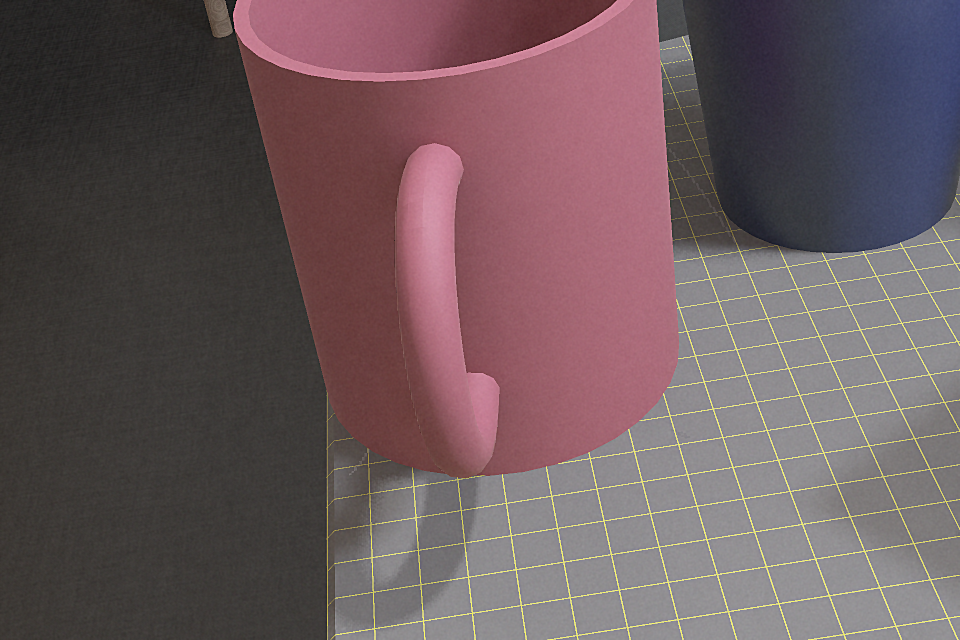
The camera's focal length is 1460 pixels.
Input: Distance of point (824, 211) from the lens, in inches? Round it. Say it as you would aloud.
Output: thirteen inches
Input: Give me the depth of point (482, 269). Measure in inches. Round it. Say it as you would aloud.
Output: eleven inches
Input: Point (462, 443) and point (678, 22): which of them is farther from the lens?
Output: point (678, 22)
Input: Does the camera see point (362, 320) from a shorter distance than point (7, 202)? Answer yes or no.
Output: yes
Input: Distance of the mug at (523, 218) from the lens, in inches? Round it. Say it as you would aloud.
Output: eleven inches
Input: Tell me how far into the scene point (379, 211) sits, measured from the camera. Measure in inches. Round it. Say it as you would aloud.
Output: eleven inches
Input: Between point (7, 202) and the mug at (523, 218), how far is it, in inches? Round it. Say it as you would aloud.
Output: sixty-two inches
